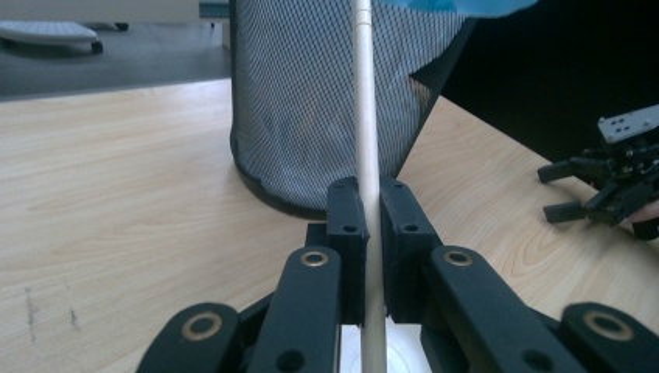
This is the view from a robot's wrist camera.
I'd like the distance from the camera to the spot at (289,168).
31.0 cm
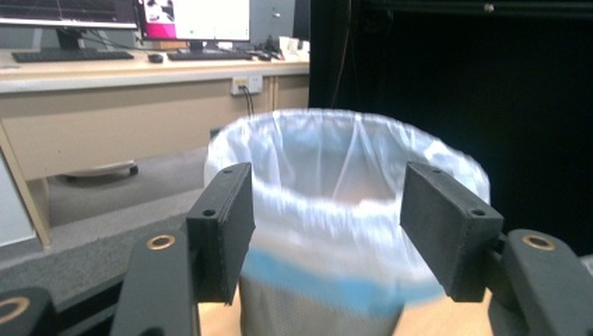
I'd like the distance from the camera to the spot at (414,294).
19.0 cm
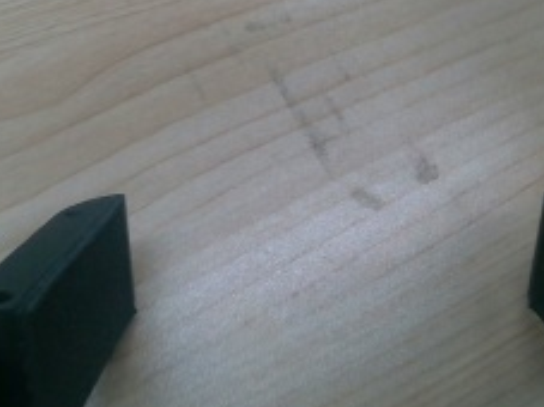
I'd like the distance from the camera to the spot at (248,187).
12.2 cm
